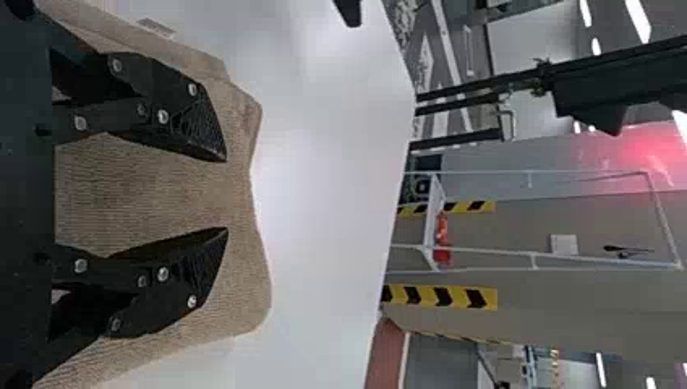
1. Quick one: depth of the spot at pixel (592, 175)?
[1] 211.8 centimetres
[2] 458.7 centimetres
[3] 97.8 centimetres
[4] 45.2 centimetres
[1] 211.8 centimetres
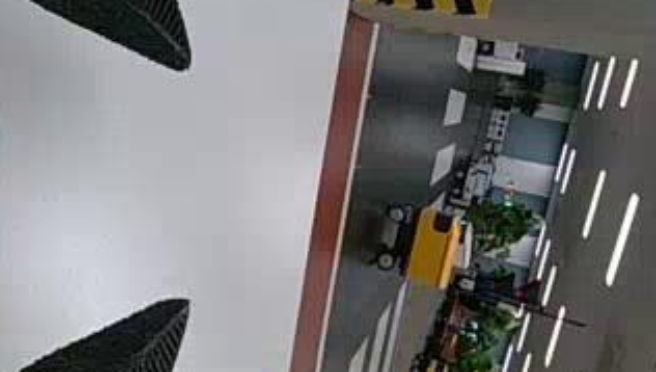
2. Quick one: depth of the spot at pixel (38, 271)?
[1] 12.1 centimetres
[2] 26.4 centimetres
[2] 26.4 centimetres
